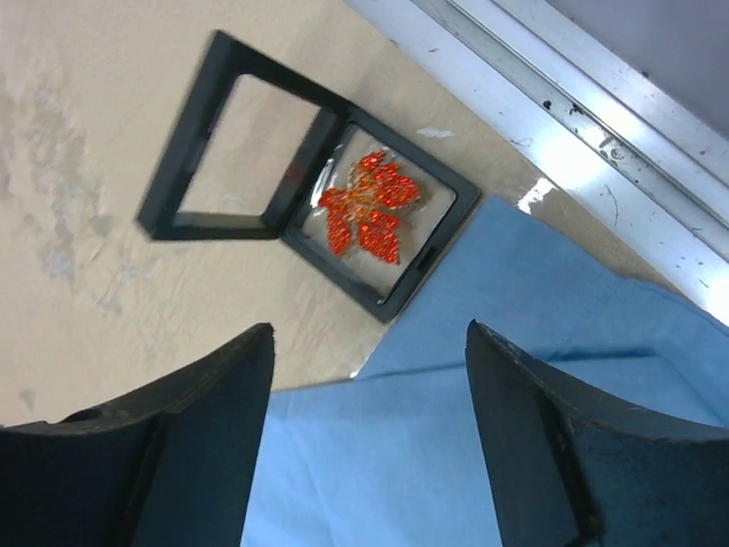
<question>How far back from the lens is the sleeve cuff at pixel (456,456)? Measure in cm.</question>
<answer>18.7 centimetres from the camera.</answer>
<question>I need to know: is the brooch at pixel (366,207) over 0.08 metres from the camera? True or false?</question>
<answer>true</answer>
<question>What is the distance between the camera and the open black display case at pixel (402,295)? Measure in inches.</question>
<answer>Approximately 7.5 inches.</answer>
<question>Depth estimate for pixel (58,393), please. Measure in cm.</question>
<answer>I'd estimate 30.5 centimetres.</answer>
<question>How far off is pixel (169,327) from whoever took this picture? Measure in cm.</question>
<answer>Depth: 25.6 centimetres.</answer>
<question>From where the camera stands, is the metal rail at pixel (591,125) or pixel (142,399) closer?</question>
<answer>Pixel (142,399) is closest.</answer>
